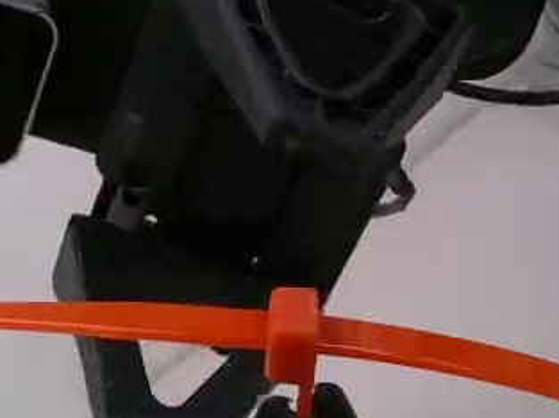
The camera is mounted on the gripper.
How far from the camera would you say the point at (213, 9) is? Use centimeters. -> 11.9 centimeters
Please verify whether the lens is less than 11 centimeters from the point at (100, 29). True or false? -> false
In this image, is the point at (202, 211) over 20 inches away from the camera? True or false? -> false
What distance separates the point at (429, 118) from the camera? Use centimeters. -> 91.4 centimeters
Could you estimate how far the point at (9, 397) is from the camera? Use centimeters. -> 77.7 centimeters
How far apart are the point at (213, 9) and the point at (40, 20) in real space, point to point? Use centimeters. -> 6.4 centimeters
